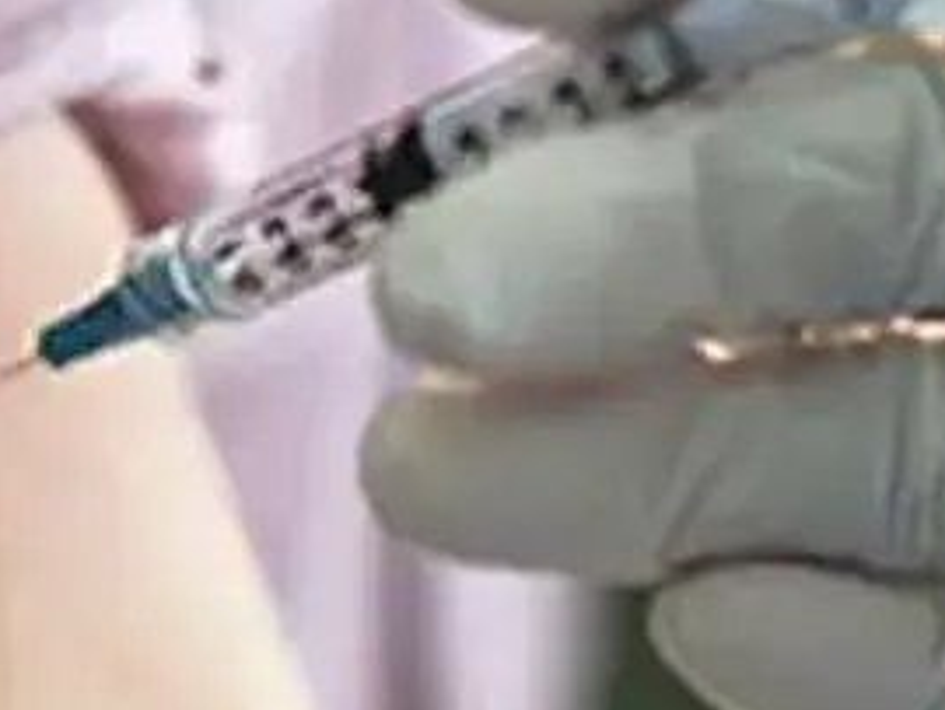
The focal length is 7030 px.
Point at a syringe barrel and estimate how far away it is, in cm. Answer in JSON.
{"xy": [414, 166], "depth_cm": 64.1}
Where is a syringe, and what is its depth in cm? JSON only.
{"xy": [547, 89], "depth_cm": 63.9}
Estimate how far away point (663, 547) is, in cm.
65.7
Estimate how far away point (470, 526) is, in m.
0.65
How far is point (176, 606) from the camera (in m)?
0.65
